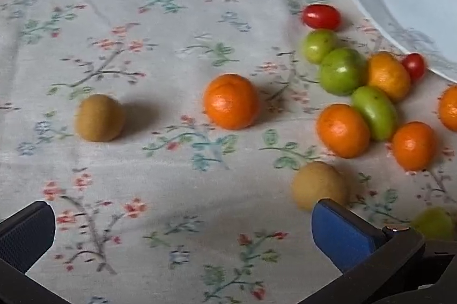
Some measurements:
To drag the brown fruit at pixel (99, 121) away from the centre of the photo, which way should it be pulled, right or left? left
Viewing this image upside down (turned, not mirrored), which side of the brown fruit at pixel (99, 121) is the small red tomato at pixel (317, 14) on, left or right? left
